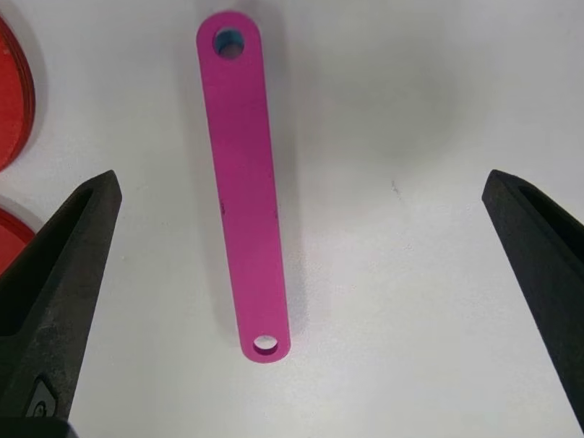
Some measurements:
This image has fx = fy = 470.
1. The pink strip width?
0.8 inches
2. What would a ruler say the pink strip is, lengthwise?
5.1 inches
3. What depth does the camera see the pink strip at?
6.3 inches
